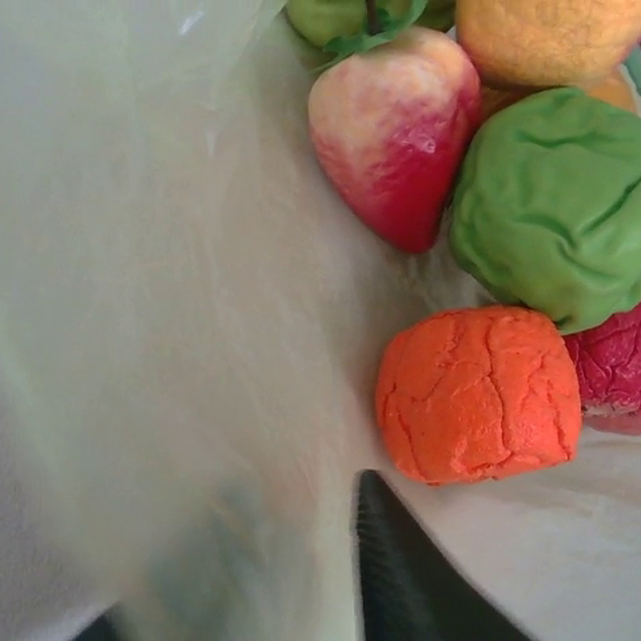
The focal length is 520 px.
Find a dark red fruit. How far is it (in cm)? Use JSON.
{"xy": [634, 367], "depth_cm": 18.3}
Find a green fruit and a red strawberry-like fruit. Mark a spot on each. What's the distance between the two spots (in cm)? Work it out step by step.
Green fruit: at (574, 200), depth ≈ 13.9 cm
Red strawberry-like fruit: at (394, 134), depth ≈ 15.1 cm
Difference across the image ≈ 5.1 cm
Depth difference = 15.1 − 13.9 = 1.2 cm
Total distance = √(difference across the image² + depth difference²) = √(5.1² + 1.2²) = 5.2 cm
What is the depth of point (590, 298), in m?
0.14
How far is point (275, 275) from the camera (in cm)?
16.5
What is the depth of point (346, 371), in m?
0.17
